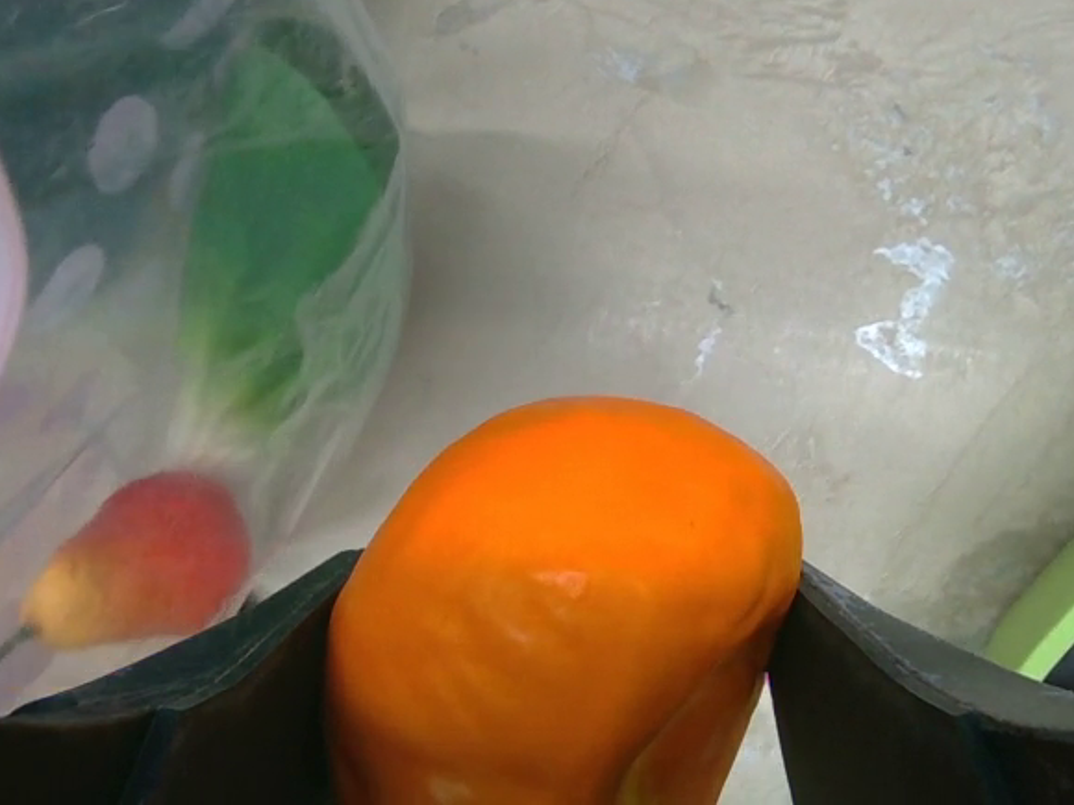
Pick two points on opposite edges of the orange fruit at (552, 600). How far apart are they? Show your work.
Real size ~ 6.1 cm
Edges: (337, 600), (791, 600)
Size in the image = 791 - 337 = 454 px
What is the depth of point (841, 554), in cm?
35.4
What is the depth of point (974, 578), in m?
0.349
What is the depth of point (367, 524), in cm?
37.6
